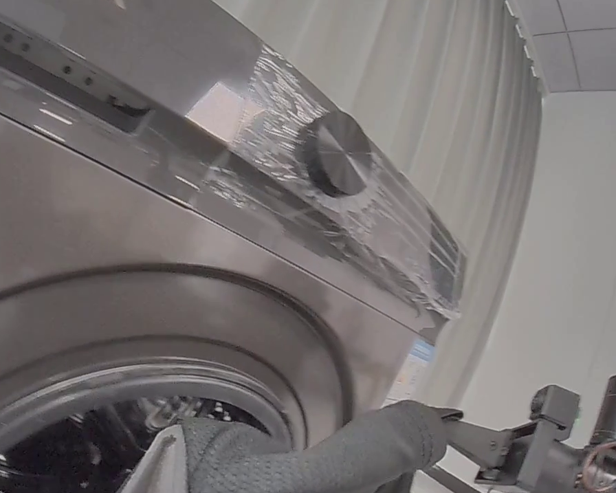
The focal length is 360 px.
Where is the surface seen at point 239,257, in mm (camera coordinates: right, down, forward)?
(-41, 7, 216)

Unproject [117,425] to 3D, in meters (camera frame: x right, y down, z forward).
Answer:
(-0.283, 0.294, 0.474)

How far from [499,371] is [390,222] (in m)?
2.332

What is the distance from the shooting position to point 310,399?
31.1cm

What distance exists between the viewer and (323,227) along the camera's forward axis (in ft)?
0.834

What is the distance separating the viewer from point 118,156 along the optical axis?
0.154 m

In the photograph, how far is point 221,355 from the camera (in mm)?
239

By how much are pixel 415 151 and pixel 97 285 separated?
1255mm

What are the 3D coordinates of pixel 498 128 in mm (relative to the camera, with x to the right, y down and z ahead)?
(1035, -597, 1843)

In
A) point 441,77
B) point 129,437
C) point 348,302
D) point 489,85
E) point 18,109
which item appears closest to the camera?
point 18,109

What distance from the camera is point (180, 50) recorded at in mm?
162

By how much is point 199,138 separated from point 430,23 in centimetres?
145.7

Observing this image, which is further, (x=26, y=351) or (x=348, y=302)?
(x=348, y=302)

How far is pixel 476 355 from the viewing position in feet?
7.290

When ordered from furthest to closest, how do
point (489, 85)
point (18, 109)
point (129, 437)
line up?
point (489, 85), point (129, 437), point (18, 109)

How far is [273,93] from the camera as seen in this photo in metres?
0.212

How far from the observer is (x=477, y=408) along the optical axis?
7.089 ft

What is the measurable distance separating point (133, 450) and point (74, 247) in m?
0.522

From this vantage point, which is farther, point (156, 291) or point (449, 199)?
point (449, 199)

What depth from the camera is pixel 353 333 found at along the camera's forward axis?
0.313 meters

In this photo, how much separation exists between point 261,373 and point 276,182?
0.481ft

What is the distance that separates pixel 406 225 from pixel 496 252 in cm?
200.7

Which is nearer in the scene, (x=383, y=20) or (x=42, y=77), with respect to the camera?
(x=42, y=77)
